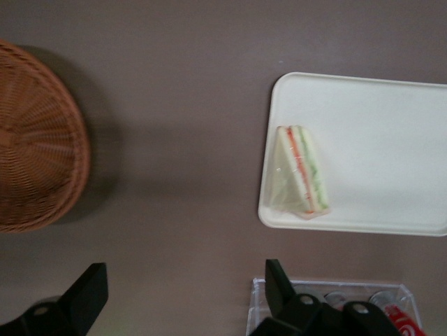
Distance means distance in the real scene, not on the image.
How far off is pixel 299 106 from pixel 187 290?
1.323 ft

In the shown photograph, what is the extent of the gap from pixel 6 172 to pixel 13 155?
0.03m

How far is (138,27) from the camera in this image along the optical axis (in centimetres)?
40.2

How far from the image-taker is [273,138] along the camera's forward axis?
45.2cm

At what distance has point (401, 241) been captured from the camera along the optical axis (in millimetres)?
511

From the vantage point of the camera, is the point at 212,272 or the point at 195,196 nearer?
the point at 195,196

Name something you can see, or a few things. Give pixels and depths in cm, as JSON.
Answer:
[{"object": "sandwich", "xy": [300, 171], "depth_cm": 40.8}, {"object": "cream tray", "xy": [391, 147], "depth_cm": 45.8}, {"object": "round reddish-brown wicker basket", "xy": [35, 139], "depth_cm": 43.3}]

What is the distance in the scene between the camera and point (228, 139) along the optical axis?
17.80 inches

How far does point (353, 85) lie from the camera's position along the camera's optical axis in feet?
1.41

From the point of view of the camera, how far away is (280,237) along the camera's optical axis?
0.51 m

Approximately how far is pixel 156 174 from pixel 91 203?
132 millimetres

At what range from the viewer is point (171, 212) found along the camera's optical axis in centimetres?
48.8

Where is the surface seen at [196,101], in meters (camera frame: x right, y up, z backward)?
(-0.046, 0.112, -0.433)

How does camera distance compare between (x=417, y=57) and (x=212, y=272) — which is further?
(x=212, y=272)

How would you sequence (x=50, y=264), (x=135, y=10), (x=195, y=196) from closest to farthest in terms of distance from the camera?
(x=135, y=10)
(x=195, y=196)
(x=50, y=264)

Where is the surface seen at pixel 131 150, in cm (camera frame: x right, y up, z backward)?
(-15.8, 3.5, -45.4)

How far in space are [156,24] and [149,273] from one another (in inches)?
17.12

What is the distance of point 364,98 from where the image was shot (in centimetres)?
43.4
